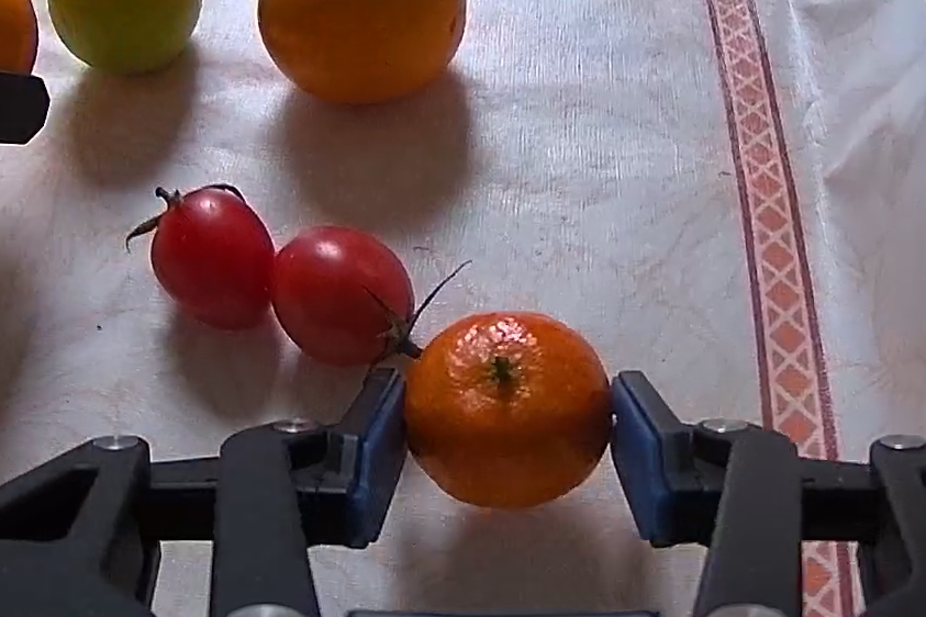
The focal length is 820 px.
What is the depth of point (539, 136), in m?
0.238
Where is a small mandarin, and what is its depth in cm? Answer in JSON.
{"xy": [509, 407], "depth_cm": 12.5}
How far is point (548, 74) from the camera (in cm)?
25.5
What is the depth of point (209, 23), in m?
0.272
